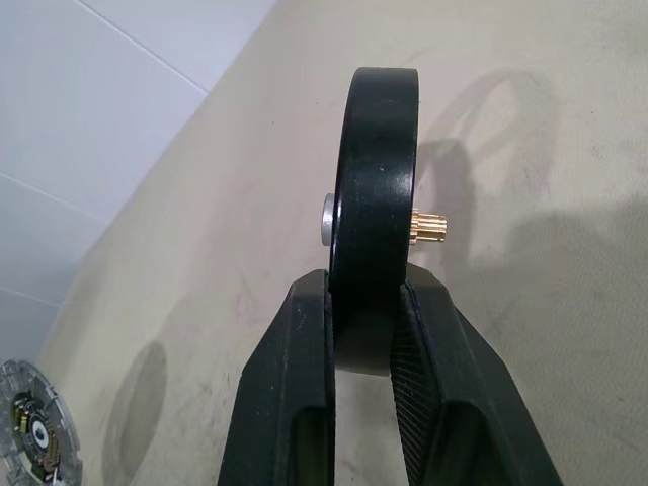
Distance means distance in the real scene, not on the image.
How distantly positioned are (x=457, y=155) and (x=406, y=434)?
0.127 m

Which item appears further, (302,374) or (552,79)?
(552,79)

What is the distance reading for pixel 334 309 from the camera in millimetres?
81

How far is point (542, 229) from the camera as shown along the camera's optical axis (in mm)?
127

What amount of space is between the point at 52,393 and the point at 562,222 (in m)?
0.258

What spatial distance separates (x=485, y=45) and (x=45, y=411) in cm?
29.9

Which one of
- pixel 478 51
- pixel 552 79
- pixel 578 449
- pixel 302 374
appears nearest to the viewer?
pixel 302 374

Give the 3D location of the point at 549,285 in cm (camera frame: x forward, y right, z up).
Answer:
(11.7, 6.7, -1.2)

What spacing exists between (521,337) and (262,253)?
17.1 centimetres

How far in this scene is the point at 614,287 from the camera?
10.5 cm

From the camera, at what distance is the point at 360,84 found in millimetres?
94

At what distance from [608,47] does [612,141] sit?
0.041 m

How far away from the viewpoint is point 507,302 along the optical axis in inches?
4.83

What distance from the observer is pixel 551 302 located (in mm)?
115

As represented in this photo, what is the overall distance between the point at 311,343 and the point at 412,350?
0.017 m

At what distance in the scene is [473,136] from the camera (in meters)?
0.167

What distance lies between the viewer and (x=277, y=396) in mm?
62

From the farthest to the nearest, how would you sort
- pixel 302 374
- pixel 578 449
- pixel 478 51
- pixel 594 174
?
pixel 478 51 → pixel 594 174 → pixel 578 449 → pixel 302 374

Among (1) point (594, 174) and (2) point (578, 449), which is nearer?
(2) point (578, 449)

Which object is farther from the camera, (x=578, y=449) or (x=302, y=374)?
(x=578, y=449)

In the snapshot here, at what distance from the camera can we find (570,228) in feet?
0.395

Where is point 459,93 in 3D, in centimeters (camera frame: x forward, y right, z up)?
(18.5, 6.5, 7.0)

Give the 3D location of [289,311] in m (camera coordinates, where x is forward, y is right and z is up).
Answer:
(0.075, -0.005, -0.013)
